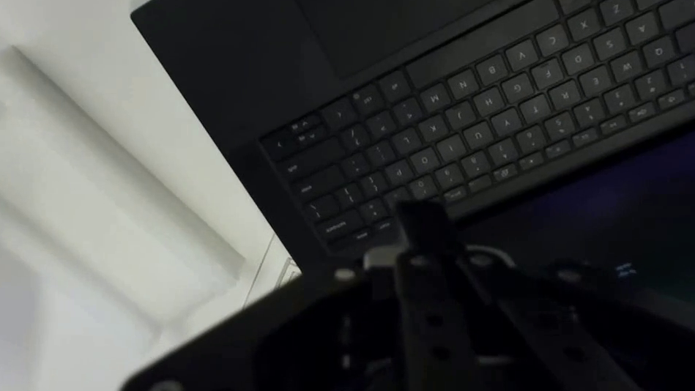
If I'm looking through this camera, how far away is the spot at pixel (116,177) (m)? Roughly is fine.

0.35 m.

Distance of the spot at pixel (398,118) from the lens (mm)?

334 mm.

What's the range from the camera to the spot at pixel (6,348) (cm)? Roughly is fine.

44 cm.

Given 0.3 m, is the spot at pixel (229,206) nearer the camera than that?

No.

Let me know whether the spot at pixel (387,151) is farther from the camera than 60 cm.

No.

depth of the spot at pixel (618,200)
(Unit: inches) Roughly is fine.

13 in.

